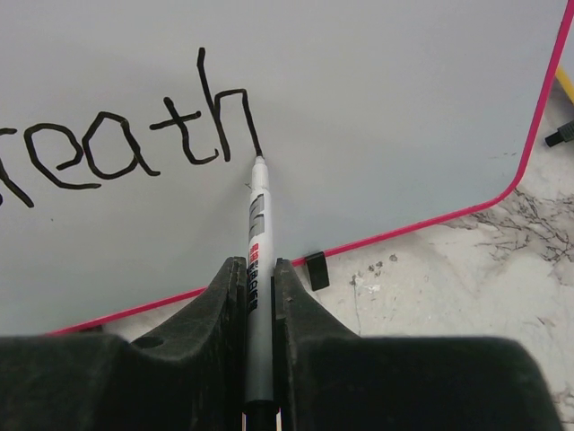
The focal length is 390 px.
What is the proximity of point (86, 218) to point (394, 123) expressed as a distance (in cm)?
17.0

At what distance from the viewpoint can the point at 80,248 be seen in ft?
0.684

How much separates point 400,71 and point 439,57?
20 mm

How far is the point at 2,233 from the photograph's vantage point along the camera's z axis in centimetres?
19.1

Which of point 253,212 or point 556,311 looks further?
point 556,311

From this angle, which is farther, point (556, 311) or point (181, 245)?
point (556, 311)

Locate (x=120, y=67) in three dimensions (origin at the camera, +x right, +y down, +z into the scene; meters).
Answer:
(-0.069, -0.061, 0.159)

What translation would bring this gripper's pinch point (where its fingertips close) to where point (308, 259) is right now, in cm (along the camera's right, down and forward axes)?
(2.3, 0.9, 10.8)

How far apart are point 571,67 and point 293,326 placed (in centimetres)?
35.4

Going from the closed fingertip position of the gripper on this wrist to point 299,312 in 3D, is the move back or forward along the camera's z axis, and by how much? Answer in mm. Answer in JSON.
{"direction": "back", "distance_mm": 58}

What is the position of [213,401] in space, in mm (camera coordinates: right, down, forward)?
(-12, 31, 64)

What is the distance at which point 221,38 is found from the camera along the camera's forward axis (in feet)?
0.533

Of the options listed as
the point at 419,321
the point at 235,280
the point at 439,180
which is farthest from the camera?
the point at 419,321

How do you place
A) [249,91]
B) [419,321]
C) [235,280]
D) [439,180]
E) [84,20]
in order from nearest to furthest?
[235,280] → [84,20] → [249,91] → [439,180] → [419,321]

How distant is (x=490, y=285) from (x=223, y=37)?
26.0cm

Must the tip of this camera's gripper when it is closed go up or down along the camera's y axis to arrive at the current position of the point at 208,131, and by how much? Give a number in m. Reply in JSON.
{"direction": "up", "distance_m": 0.060}

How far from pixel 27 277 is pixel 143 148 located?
10.4cm

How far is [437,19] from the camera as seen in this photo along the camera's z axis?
181 millimetres

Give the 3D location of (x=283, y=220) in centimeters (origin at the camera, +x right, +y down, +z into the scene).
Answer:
(-0.2, 0.3, 23.4)

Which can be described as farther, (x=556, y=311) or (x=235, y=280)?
(x=556, y=311)

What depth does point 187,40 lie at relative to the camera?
16.0 cm

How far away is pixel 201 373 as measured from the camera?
0.053 metres

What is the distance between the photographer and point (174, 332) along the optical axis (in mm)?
78

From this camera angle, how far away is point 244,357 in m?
0.104

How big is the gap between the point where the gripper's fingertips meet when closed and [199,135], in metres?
0.077

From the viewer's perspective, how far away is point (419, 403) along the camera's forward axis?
3.0 cm
